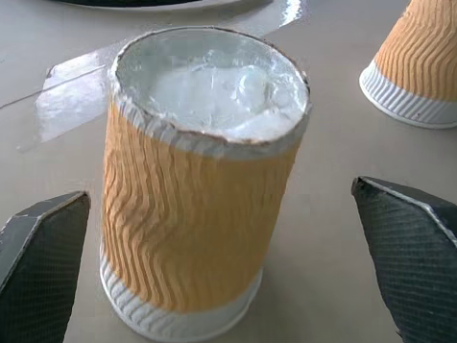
(1) Longest visible extent of the cup, in millimetres?
Solution: 100 mm
(2) For my lab report, what is the width of the cup, in millimetres?
Solution: 52 mm
(3) What's the depth to the cup, in millimetres?
Solution: 91 mm
